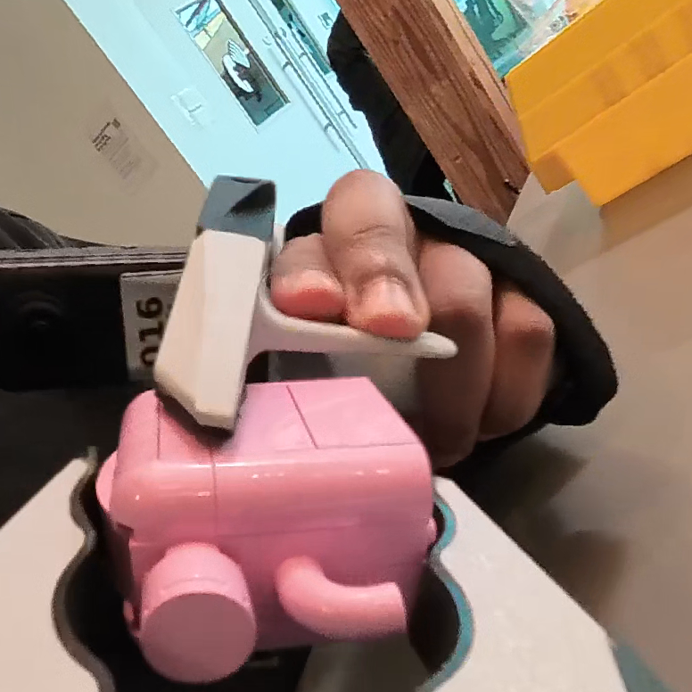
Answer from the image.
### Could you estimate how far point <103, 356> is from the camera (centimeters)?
around 24.6 centimeters

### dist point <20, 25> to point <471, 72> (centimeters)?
around 300.7 centimeters

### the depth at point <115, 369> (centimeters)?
around 24.9 centimeters

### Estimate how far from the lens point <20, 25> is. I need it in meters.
around 3.998 meters

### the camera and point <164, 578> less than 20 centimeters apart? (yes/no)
yes

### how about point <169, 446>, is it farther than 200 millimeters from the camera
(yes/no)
no

